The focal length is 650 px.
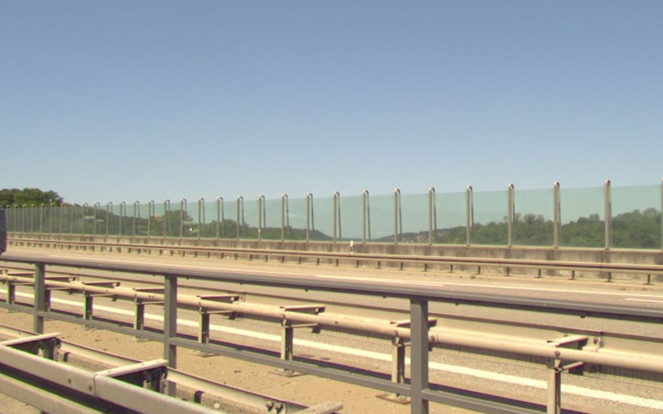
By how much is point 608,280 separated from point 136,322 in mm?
17975

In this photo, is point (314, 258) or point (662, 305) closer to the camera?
point (662, 305)

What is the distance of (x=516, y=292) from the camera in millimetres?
18685

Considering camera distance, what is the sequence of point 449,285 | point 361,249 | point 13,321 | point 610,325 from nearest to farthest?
point 13,321 < point 610,325 < point 449,285 < point 361,249

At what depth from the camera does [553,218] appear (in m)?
24.5

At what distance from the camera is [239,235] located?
38.3m

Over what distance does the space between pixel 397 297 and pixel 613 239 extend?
1086 centimetres

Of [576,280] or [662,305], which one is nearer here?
[662,305]

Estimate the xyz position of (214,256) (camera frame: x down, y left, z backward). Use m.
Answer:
(2.93, 6.97, -39.90)

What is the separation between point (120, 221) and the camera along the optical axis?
48295 mm

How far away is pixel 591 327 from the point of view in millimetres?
10534

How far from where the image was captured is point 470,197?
27128mm

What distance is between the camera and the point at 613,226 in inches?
897

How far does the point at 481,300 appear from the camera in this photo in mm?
15238

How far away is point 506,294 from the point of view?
17208mm

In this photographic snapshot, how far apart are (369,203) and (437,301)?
1642cm

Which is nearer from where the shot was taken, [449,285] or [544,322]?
[544,322]

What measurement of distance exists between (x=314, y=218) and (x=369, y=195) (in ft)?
13.5

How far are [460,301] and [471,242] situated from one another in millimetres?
12256

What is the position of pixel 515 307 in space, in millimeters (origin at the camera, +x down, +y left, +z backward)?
(2127, -4039, -14021)

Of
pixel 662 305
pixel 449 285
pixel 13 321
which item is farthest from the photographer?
pixel 449 285

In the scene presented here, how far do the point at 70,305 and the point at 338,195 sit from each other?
68.2 feet

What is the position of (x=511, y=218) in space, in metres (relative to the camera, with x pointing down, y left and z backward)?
(0.44, -7.25, -25.77)
